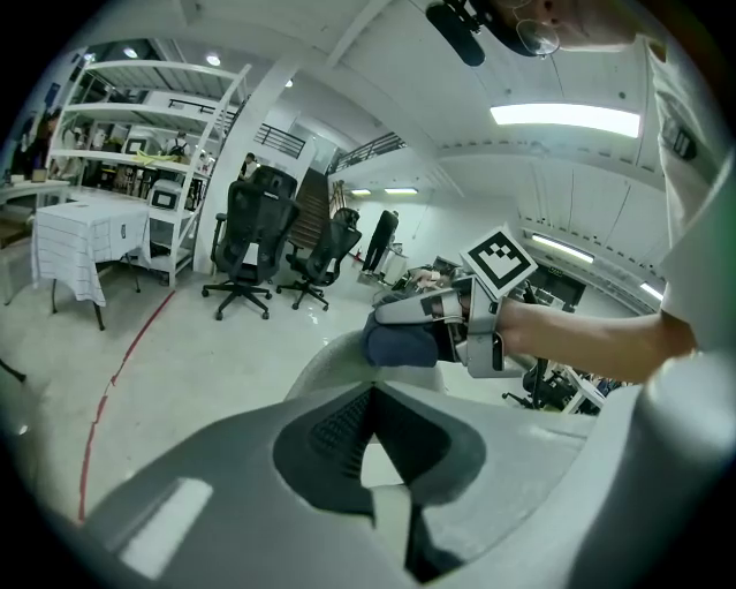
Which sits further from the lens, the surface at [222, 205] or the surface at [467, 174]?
The surface at [467, 174]
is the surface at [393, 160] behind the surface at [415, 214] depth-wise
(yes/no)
No
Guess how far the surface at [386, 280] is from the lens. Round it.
~13 feet
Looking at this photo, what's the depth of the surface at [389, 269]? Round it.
~13 feet
